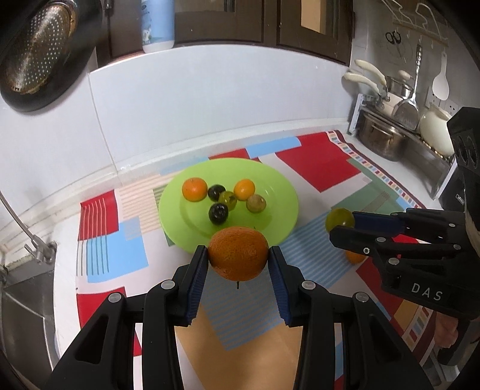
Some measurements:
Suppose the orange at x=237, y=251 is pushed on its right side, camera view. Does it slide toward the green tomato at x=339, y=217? no
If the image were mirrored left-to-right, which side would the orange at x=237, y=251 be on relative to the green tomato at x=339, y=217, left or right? right
